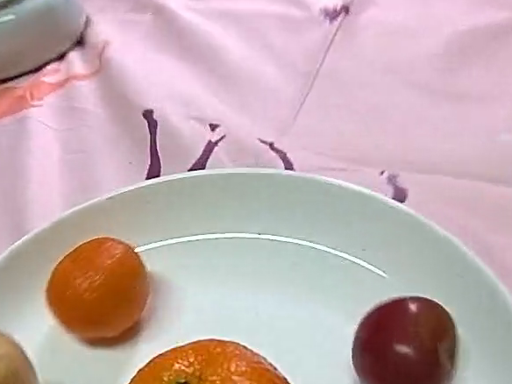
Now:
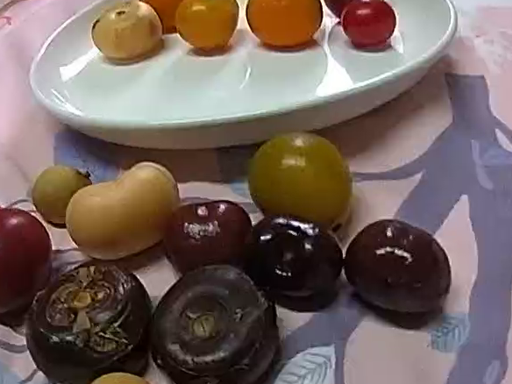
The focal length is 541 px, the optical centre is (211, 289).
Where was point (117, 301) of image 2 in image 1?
out of view
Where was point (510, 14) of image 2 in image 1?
out of view
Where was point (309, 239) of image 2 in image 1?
out of view
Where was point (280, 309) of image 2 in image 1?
out of view
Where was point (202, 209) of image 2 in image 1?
out of view
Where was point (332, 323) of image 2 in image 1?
out of view
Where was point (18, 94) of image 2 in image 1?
out of view
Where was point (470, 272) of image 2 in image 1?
out of view
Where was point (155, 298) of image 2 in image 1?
out of view
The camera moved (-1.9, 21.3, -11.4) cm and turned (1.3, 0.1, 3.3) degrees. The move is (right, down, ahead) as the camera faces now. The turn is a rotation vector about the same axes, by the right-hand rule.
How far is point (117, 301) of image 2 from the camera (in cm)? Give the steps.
In image 1: out of view, so can't triangulate
Estimated depth ~ 17.2 cm
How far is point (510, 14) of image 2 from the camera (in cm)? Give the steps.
In image 1: out of view, so can't triangulate
Estimated depth ~ 30.1 cm
